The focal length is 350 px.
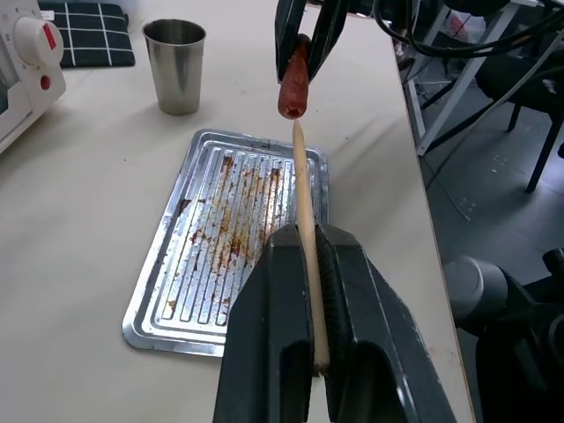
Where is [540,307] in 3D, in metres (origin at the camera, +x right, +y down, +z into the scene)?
(0.270, 0.097, 0.344)

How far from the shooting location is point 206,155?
338 millimetres

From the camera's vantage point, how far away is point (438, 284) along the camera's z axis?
0.279 meters

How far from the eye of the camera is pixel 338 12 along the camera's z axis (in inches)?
6.91

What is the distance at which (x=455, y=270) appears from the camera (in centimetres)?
43.7

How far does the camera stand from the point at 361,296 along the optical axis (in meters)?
0.065

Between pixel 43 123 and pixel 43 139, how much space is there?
25 mm

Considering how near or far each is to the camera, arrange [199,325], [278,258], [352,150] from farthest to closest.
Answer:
[352,150], [199,325], [278,258]

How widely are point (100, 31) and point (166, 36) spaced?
0.481ft

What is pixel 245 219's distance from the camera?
11.56 inches

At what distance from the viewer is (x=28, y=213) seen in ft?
0.877

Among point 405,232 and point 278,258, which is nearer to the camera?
point 278,258

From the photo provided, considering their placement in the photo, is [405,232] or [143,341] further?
[405,232]

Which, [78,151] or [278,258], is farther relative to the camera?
[78,151]

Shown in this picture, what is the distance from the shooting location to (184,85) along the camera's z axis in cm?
35.9

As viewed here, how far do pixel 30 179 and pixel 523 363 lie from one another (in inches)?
19.12

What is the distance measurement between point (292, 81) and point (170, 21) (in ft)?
0.858

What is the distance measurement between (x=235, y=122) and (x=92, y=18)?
267mm

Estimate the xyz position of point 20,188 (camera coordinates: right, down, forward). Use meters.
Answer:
(-0.211, -0.021, 0.283)

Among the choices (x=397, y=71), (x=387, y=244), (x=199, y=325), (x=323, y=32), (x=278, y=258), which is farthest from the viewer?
(x=397, y=71)

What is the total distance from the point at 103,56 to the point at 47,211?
244 millimetres

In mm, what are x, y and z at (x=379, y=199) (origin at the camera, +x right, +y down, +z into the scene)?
(100, -13, 337)

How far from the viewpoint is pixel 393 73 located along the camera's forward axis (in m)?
0.540
